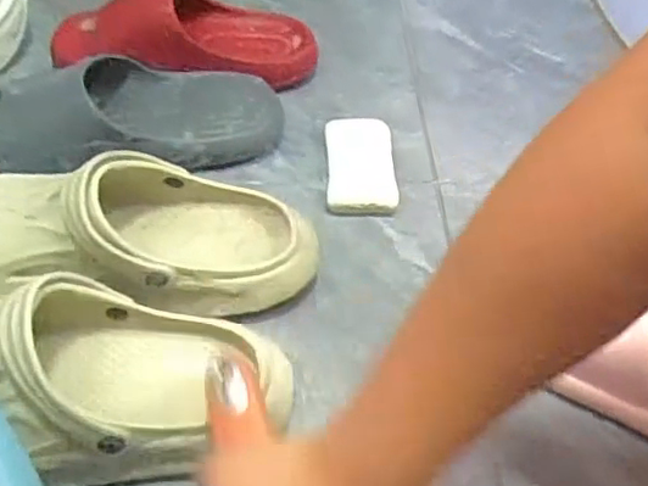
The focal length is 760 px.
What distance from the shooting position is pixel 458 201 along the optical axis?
0.661 metres

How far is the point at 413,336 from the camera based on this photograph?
343 mm

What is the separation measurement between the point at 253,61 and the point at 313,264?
0.255m

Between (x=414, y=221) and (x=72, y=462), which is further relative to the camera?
(x=414, y=221)

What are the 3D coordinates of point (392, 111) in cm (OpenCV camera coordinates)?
(6.6, -12.6, 72.9)

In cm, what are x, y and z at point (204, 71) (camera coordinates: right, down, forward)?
(-11.1, -15.9, 70.5)

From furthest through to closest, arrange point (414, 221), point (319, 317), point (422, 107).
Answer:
point (422, 107) > point (414, 221) > point (319, 317)

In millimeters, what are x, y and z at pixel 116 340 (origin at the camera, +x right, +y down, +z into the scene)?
(-142, 67, 519)

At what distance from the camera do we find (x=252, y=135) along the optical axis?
2.173 feet

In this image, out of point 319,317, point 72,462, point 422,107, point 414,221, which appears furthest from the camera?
point 422,107

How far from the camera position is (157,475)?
486 millimetres

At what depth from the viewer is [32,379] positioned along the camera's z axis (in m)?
0.434

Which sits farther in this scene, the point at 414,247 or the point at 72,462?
the point at 414,247

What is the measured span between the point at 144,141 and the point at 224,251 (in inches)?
4.89

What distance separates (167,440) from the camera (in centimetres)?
46.3

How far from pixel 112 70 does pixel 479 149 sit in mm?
338

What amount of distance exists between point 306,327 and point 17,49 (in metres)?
0.420

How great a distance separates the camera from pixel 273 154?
0.673m

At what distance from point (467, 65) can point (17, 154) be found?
0.449 metres

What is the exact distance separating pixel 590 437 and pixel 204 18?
51.9 cm

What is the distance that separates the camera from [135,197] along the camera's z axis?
60.4 cm

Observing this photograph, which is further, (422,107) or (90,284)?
(422,107)

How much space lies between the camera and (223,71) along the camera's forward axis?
2.329ft
